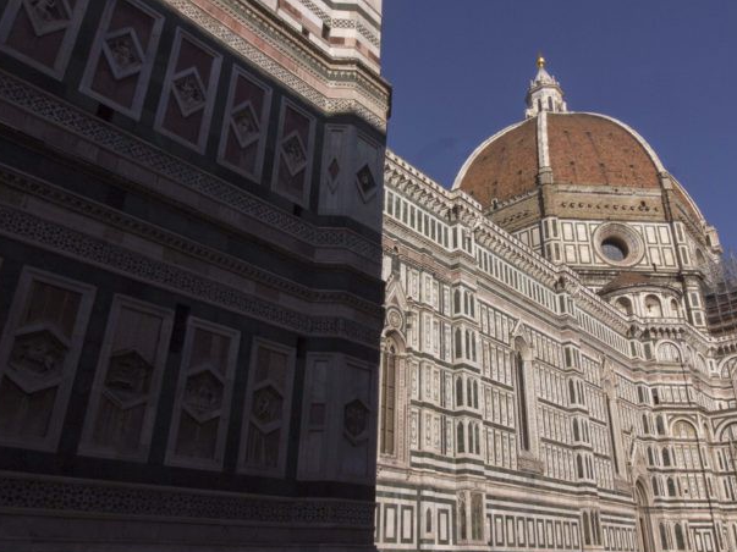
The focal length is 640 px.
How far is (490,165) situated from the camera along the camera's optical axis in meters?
67.7

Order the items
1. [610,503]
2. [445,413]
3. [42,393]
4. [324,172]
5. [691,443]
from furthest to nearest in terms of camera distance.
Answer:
[691,443] > [610,503] > [445,413] > [324,172] > [42,393]

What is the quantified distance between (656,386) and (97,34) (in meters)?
44.0

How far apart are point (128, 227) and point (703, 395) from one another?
48.1 meters

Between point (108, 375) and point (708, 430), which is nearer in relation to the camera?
point (108, 375)

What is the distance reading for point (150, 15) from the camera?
8064 millimetres

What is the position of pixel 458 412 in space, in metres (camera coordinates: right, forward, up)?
(3.90, 26.69, -5.77)

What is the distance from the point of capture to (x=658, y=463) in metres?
40.9

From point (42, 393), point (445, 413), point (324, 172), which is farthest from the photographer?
point (445, 413)

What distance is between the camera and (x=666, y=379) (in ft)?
143

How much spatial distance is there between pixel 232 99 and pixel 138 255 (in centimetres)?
277

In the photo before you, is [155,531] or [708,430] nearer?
[155,531]

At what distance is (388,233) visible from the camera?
26.4 metres

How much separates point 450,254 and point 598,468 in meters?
16.0

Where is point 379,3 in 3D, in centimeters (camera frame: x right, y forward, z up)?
(24, 1144, 486)

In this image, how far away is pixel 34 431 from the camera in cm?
575

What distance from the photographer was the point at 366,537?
782cm

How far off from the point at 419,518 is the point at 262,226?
18197 mm

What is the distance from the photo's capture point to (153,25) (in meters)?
8.05

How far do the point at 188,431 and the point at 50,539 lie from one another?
62.7 inches

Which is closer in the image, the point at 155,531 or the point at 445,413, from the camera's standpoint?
the point at 155,531

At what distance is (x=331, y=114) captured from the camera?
9860mm

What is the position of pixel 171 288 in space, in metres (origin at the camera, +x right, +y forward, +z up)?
(-2.09, 7.12, -0.14)
